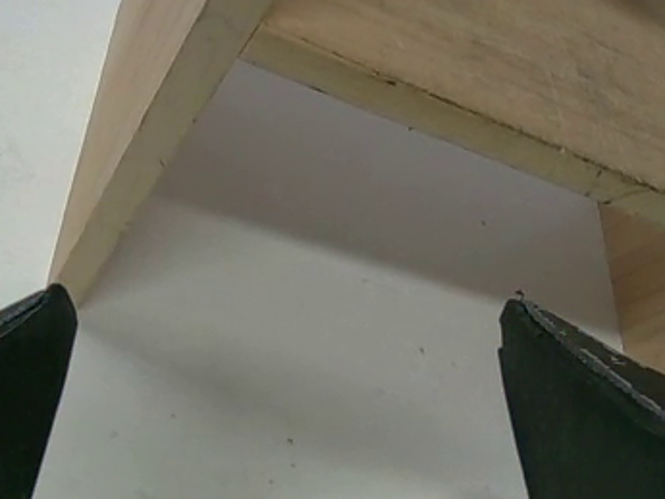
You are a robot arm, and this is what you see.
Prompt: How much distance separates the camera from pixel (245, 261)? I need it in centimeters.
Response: I'd estimate 41.0 centimeters.

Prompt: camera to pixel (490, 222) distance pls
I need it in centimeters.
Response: About 52.0 centimeters from the camera.

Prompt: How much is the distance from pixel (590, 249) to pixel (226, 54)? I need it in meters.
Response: ~0.428 meters

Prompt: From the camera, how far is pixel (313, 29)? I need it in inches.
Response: About 7.7 inches from the camera.

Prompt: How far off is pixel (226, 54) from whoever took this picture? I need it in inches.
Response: Roughly 7.7 inches from the viewpoint.

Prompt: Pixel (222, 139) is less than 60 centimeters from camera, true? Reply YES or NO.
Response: YES

